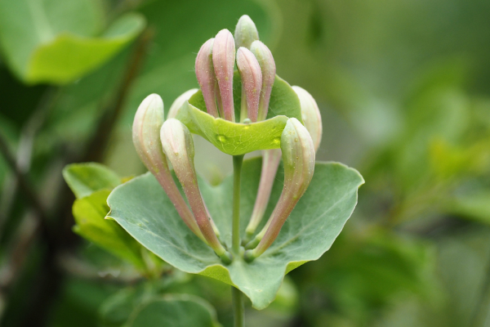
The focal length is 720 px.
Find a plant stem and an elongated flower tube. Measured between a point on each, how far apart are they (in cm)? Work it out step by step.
Plant stem: pixel (236, 203), depth: about 17.0 cm
Elongated flower tube: pixel (157, 156), depth: about 16.9 cm
Offset in the image plane: about 2.1 cm
Depth offset = 17.0 - 16.9 = 0.1 cm
Distance = sqrt(offset in the image plane^2 + depth offset^2) = sqrt(2.1^2 + 0.1^2) = 2.1 cm
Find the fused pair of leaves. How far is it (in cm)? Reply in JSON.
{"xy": [240, 274], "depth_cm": 16.6}
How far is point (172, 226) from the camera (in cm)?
17.9
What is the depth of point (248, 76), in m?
0.164
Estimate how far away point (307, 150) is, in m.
0.159
